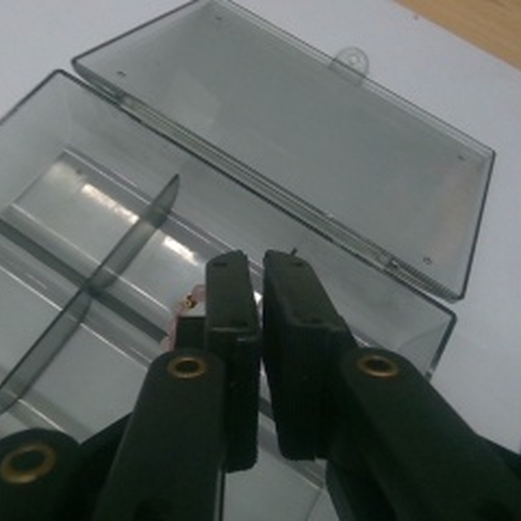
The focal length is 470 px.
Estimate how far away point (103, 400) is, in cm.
18.6
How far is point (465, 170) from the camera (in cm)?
24.5
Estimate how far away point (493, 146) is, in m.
0.256
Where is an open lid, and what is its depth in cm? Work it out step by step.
Position in the image: (287, 120)
Endpoints: (136, 31), (476, 232)
Size in the image = sqrt((476 - 136)**2 + (232 - 31)**2) = 395 px
True size ~ 20.8 cm
Distance from the camera = focal length * true size / size in the image = 470 * 20.8 / 395 = 24.7 cm
